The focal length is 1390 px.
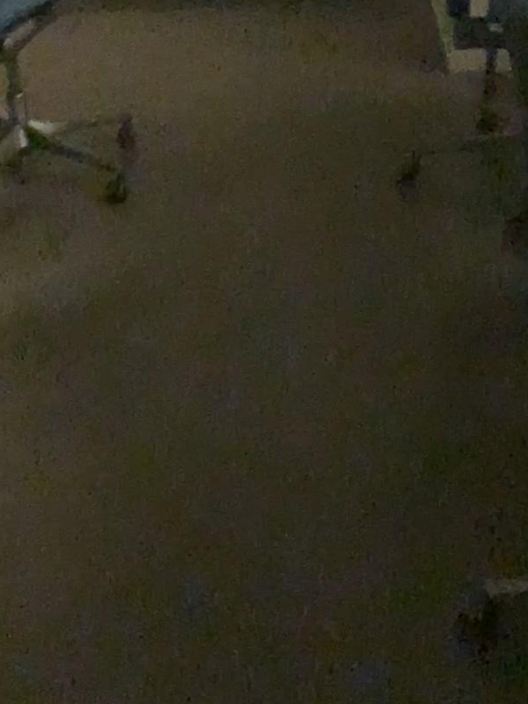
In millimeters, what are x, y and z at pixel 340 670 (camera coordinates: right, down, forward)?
(108, 451, 2016)

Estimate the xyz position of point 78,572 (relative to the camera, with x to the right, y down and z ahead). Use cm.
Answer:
(-29, 35, 223)

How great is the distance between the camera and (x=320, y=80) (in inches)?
165

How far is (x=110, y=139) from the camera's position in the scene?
12.3 feet

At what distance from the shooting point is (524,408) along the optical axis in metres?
2.59

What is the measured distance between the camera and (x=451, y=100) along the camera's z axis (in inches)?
158

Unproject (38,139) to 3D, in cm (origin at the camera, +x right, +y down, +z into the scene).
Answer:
(-61, -57, 374)

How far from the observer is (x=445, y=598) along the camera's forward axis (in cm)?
214

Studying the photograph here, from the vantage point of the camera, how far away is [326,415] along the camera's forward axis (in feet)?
8.54

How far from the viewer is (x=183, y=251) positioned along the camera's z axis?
3.20 m

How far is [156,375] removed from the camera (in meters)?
2.74

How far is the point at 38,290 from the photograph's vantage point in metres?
3.05
